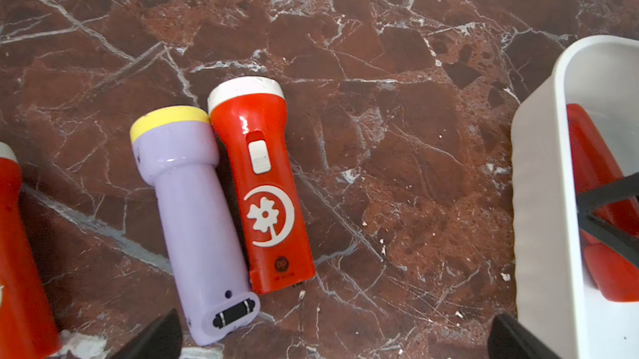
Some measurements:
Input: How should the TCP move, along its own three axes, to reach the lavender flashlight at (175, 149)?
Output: Left by 8.7 cm, up by 0.9 cm and forward by 9.7 cm
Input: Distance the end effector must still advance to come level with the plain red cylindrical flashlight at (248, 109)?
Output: 11.5 cm
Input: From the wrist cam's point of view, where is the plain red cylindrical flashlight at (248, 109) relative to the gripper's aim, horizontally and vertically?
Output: Left by 5.0 cm and up by 2.3 cm
